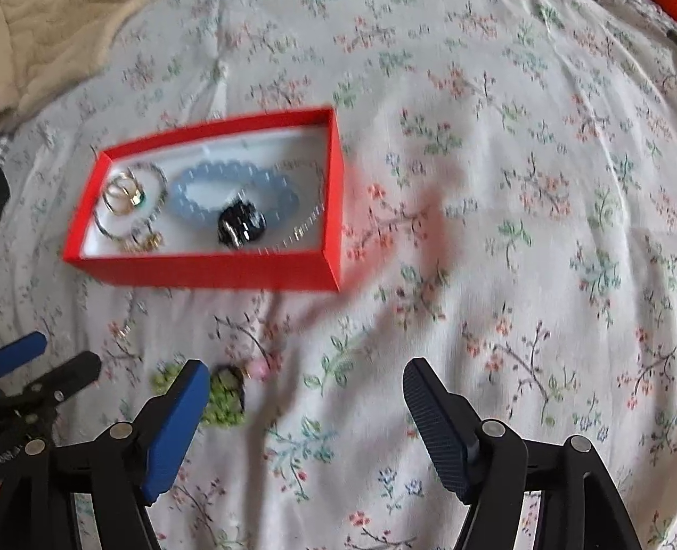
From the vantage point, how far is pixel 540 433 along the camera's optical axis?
144 millimetres

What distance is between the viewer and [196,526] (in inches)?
5.92

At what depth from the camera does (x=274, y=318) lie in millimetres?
192

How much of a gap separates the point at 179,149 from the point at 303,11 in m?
0.21

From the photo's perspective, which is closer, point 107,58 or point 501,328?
point 501,328

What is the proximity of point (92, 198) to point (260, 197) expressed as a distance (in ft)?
0.44

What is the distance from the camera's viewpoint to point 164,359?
193 mm

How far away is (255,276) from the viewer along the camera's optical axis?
0.17 m

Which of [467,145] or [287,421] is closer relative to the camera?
[287,421]

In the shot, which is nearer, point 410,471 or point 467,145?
point 410,471

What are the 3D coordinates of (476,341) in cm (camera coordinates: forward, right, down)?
(16.7, 7.7, 3.6)

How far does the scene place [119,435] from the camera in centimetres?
6.3

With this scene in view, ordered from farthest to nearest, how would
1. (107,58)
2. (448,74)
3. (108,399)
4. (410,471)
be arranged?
(107,58), (448,74), (108,399), (410,471)

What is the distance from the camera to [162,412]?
0.08m

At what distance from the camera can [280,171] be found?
0.18 meters

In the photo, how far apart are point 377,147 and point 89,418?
0.29m

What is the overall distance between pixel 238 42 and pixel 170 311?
271mm

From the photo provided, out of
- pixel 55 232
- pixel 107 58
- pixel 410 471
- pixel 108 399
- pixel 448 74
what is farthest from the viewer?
pixel 107 58

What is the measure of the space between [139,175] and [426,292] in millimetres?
207

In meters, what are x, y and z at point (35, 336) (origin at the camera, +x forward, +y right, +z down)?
(0.164, -0.223, 0.046)

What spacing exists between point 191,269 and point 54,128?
17.32 inches

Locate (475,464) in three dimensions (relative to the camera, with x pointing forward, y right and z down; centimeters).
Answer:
(6.6, 3.5, 4.6)

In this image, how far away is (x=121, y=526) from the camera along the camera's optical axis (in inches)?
1.51
